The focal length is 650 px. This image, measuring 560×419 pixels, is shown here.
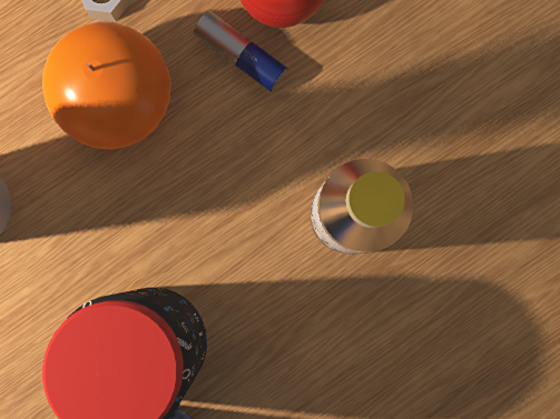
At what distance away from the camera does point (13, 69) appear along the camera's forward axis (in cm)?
47.0

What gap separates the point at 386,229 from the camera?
37.0 cm

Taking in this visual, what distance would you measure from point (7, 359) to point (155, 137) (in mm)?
190

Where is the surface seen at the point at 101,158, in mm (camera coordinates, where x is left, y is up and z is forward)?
(130, 37, 466)

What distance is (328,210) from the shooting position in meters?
0.38

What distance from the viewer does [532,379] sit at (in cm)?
46.1

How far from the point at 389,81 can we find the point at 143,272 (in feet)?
0.74

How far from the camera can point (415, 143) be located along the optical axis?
473mm

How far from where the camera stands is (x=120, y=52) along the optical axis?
39.8 cm

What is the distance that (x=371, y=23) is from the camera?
0.48 meters

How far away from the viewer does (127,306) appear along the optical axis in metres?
0.33

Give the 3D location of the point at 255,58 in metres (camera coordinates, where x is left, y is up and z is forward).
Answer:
(0.017, 0.106, 0.454)

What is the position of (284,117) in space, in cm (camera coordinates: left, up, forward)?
(-0.3, 6.7, 47.2)

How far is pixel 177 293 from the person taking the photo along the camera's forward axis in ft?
1.47
